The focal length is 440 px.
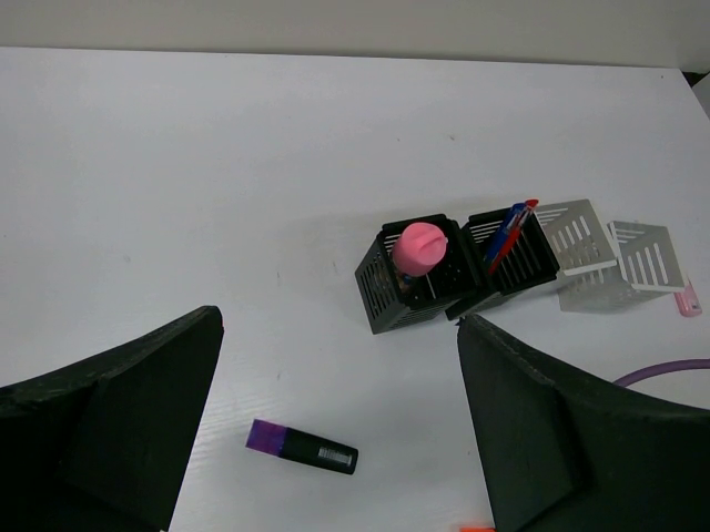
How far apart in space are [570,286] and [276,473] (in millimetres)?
390

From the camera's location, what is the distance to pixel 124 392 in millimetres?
89

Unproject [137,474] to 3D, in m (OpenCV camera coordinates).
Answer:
(-0.048, 0.045, 0.094)

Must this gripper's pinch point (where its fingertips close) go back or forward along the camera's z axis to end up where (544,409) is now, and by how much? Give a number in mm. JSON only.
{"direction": "back", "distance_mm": 69}

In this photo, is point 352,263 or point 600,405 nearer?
point 600,405

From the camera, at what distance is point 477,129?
0.62 meters

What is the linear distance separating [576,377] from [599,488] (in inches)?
1.11

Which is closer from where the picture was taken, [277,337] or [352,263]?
[277,337]

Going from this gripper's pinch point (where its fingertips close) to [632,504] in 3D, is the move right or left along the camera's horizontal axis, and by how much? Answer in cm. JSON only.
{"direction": "right", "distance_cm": 4.4}

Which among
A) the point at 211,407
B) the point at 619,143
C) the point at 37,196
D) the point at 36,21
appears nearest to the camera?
the point at 211,407

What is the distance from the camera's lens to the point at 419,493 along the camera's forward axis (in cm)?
42.1

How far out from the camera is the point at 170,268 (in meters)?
0.45

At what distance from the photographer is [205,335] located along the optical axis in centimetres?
13.6

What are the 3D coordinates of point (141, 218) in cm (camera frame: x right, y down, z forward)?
(-22.5, -5.4, 45.7)

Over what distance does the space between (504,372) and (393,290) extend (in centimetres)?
28.6

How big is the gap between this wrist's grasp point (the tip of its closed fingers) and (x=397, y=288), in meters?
0.23

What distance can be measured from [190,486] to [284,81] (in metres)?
0.48

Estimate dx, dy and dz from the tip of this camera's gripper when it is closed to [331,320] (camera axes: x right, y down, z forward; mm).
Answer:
(-19, 37, 316)

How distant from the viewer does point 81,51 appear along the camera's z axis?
1.683 ft

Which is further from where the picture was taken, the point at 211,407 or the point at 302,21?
the point at 302,21

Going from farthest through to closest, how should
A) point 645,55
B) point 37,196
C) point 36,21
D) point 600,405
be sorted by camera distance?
point 645,55
point 36,21
point 37,196
point 600,405

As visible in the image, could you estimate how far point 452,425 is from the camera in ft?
1.49

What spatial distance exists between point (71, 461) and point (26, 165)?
1.634 feet

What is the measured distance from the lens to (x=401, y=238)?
1.260 ft

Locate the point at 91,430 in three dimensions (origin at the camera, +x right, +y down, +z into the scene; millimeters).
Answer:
(-48, 29, 78)

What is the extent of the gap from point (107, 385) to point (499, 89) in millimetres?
705

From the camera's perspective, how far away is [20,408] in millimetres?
63
